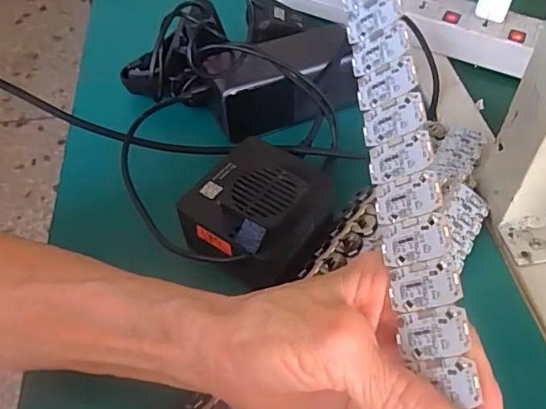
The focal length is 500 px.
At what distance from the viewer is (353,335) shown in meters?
0.17

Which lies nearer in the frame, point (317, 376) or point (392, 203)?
point (317, 376)

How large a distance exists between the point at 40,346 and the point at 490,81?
1.394 ft

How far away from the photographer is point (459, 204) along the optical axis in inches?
13.12

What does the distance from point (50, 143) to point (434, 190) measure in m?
1.60

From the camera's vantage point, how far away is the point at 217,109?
1.327 ft

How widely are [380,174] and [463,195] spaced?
0.15 meters

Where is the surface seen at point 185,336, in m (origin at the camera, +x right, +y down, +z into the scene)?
(-0.035, 0.054, 0.212)

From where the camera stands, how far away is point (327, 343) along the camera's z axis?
17.4 cm

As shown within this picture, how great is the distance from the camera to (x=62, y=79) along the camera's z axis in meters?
1.80

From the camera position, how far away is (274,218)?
0.28 m

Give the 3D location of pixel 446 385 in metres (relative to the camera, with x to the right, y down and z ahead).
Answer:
(0.062, 0.065, 0.175)

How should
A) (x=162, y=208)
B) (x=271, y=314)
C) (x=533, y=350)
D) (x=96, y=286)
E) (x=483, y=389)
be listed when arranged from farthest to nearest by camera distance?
(x=162, y=208), (x=533, y=350), (x=96, y=286), (x=271, y=314), (x=483, y=389)

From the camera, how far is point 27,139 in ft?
5.33

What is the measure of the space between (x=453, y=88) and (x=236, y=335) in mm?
341

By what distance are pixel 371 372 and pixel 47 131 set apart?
5.438 feet

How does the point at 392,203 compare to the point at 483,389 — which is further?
the point at 392,203

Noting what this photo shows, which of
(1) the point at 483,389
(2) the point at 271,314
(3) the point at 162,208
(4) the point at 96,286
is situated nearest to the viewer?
(1) the point at 483,389

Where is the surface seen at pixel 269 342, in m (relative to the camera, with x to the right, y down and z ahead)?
(-0.001, 0.050, 0.186)

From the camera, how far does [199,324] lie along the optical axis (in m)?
0.21

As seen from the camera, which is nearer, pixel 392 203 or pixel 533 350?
pixel 392 203

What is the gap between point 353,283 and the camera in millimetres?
196

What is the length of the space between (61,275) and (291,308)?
0.427ft
